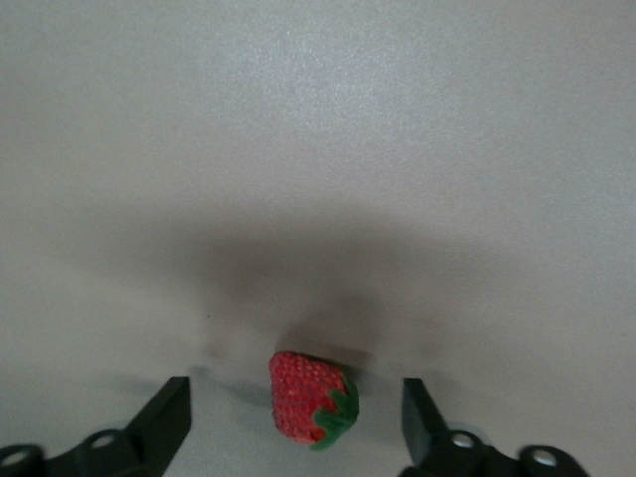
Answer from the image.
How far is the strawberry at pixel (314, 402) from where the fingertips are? 1.2 inches
